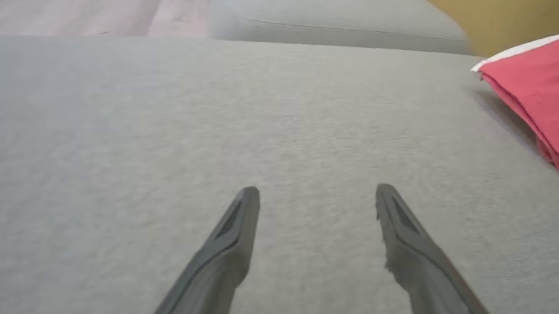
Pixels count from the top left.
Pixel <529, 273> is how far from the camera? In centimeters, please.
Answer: Its depth is about 15.2 cm.
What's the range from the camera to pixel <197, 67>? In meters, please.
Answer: It's 0.289 m away.
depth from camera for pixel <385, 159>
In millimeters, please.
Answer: About 207 mm from the camera.
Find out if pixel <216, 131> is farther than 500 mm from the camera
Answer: Nope.
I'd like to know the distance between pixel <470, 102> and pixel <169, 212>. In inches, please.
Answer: It's about 11.3 in.
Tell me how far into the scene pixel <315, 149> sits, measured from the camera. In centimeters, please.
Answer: 21.0 cm from the camera.
